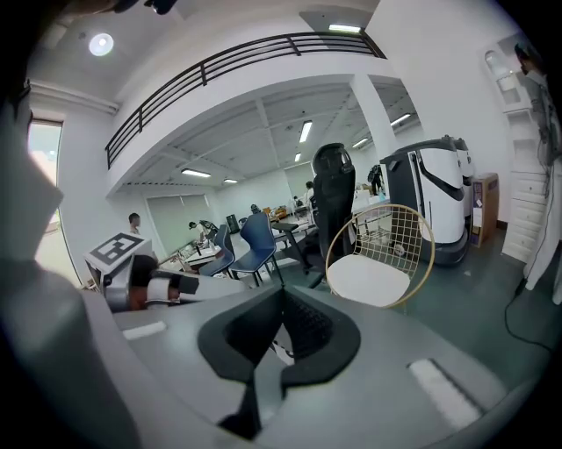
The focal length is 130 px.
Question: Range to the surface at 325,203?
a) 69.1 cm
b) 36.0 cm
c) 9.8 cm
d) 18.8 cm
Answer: a) 69.1 cm

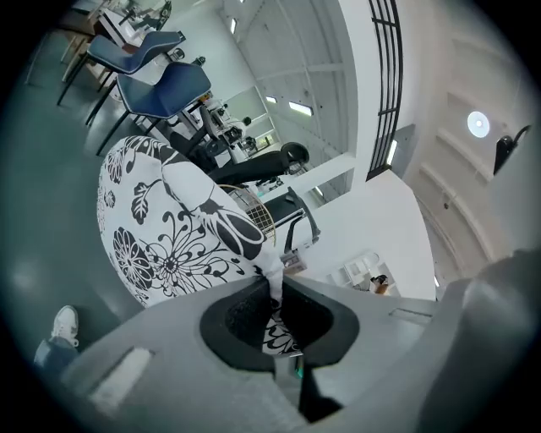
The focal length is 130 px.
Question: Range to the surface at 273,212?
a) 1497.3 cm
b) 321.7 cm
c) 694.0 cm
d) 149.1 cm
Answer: d) 149.1 cm

